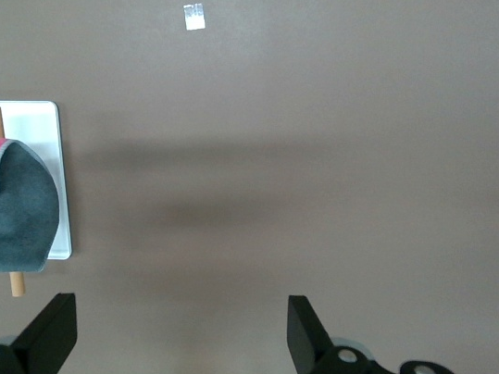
In the gripper's camera frame: up or down to point at the white tray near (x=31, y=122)?
up
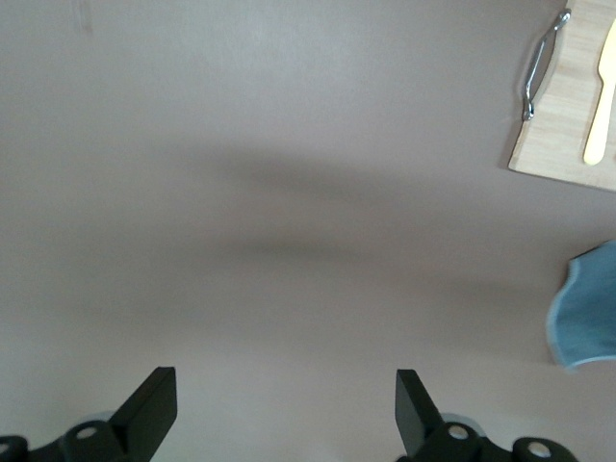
In the gripper's camera frame: up or down to point at the cutting board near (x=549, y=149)?
up
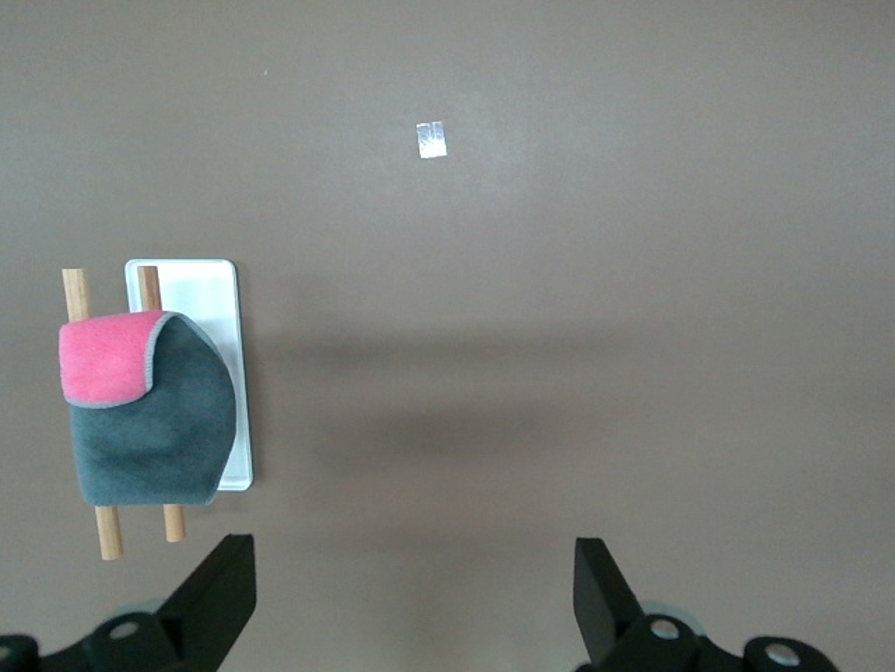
In the gripper's camera frame: up or down to point at the white tray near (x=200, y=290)?
up
